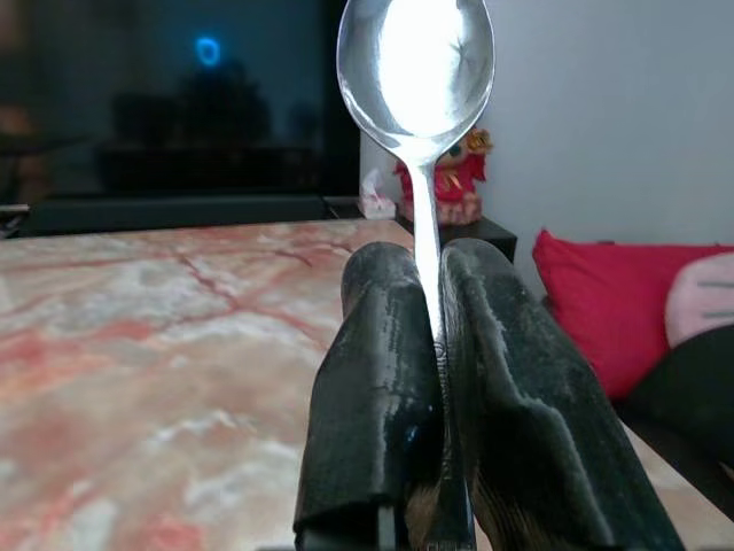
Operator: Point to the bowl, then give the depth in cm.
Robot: I can't find the bowl in this picture.
Operator: How much further from the lens than the spoon located at 416,86 is point 133,471? Report lengths in cm.
Robot: Approximately 19.7 cm.
Operator: Distance of point 193,260 from the lens? Report lengths in cm.
Robot: Maybe 67.2 cm.
Operator: Estimate the distance between the camera and point 601,321. Report lengths in cm.
Robot: Close to 83.2 cm.
Operator: Along the viewing direction, how far away is the red cushion? Report lengths in cm.
Robot: 84.5 cm, roughly.
